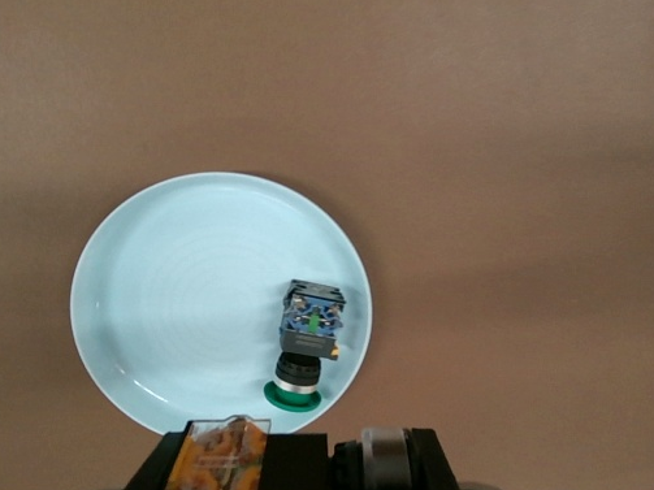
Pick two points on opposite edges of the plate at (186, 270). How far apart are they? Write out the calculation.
Real span ~ 18.4 cm
Opposite edges: (70, 302), (371, 302)
Span in the image = 371 - 70 = 301 px
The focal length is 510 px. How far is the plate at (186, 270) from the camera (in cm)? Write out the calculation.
Distance = focal length * real span / span in the image = 510 * 18.4 / 301 = 31.2 cm
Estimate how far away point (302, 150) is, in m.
0.309
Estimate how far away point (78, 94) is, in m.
0.289
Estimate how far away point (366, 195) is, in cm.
32.0
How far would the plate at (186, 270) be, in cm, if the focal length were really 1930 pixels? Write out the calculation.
Distance = focal length * real span / span in the image = 1930 * 18.4 / 301 = 118.0 cm
